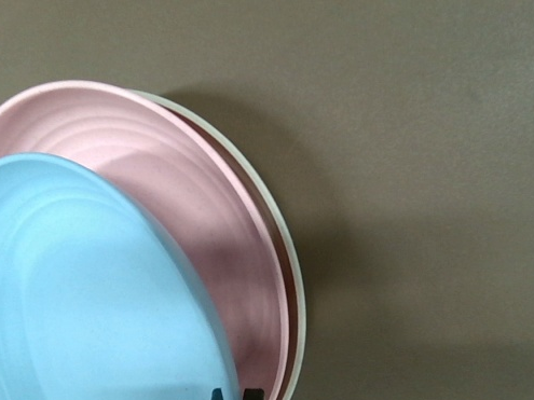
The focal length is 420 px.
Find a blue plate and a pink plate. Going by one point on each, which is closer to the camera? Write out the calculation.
Blue plate: pixel (84, 344), depth ≈ 22.5 cm
Pink plate: pixel (156, 150), depth ≈ 20.0 cm
Depths: 20.0 < 22.5
Closer: pink plate
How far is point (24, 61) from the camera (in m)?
0.23
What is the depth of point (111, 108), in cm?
19.8
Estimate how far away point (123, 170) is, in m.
0.21
